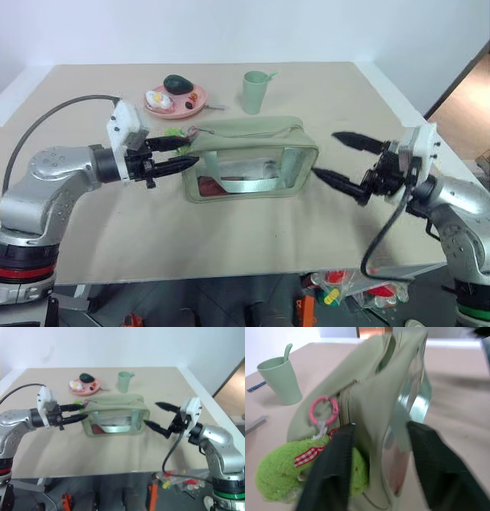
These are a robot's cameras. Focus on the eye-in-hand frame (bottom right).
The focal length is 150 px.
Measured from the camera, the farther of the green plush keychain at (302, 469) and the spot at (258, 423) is the spot at (258, 423).
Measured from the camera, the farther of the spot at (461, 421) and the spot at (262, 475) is the spot at (461, 421).
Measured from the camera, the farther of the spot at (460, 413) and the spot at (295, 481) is the spot at (460, 413).
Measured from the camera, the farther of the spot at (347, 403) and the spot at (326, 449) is the spot at (347, 403).
